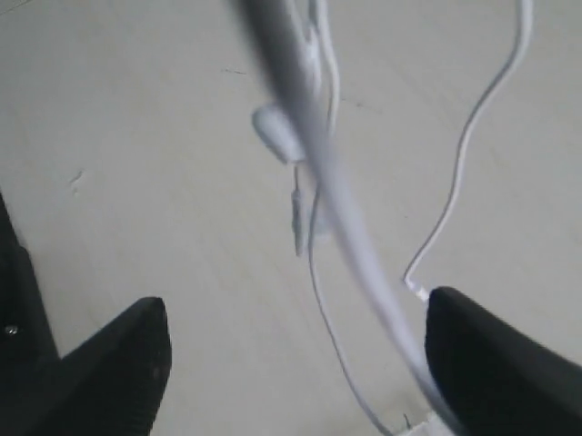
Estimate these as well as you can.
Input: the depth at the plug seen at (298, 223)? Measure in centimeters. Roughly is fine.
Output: Around 41 cm.
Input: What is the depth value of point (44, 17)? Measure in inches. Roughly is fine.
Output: Around 22 in.
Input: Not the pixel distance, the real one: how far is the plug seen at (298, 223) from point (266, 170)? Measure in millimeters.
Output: Around 65 mm.
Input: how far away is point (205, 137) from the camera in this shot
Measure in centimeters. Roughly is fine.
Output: Around 46 cm.
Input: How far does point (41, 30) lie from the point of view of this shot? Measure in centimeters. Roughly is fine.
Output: Around 55 cm.
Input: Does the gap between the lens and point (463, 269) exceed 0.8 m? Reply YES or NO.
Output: NO.
